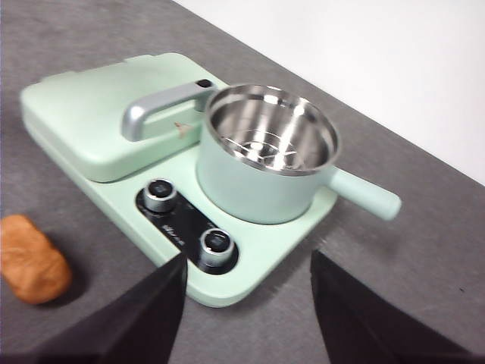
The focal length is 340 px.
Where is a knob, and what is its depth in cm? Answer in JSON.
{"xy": [159, 192], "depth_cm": 35.8}
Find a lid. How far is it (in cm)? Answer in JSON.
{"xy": [74, 109], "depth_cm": 39.8}
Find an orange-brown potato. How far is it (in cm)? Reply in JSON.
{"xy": [35, 271], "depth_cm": 30.6}
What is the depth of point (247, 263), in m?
0.347
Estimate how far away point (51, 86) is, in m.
0.416
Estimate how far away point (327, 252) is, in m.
0.454
